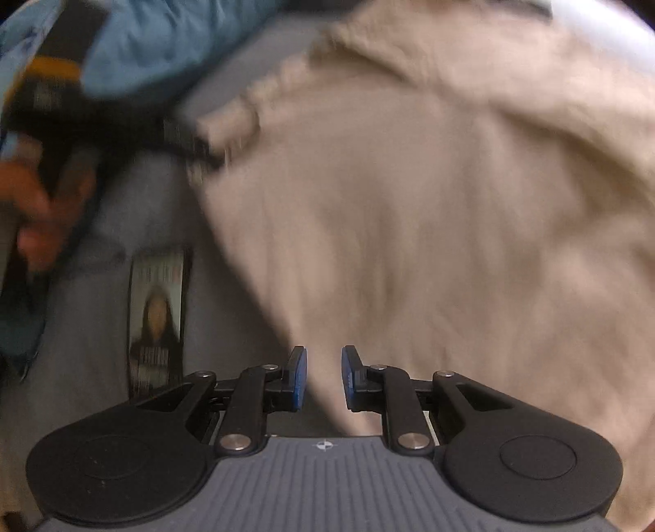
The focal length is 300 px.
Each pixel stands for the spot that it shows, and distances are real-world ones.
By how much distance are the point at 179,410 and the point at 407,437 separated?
5.5cm

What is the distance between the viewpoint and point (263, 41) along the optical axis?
0.709ft

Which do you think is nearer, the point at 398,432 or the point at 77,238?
the point at 398,432

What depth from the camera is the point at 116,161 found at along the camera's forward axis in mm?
224

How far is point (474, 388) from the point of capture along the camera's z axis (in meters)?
0.079

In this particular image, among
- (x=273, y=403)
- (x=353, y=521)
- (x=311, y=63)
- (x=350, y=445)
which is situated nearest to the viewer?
(x=353, y=521)

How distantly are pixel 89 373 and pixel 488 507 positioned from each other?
235 millimetres

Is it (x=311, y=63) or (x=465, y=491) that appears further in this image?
(x=311, y=63)

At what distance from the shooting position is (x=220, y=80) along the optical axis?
0.212m

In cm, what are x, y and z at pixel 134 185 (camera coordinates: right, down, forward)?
(-15.6, -8.1, 20.8)

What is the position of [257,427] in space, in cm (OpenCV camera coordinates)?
(-1.5, 3.3, 6.4)

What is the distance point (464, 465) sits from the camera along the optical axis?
4.8cm

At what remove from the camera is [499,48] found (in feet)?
0.534

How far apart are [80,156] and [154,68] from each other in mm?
117

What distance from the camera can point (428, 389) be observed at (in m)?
0.088

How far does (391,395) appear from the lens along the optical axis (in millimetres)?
80

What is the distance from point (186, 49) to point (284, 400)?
331mm
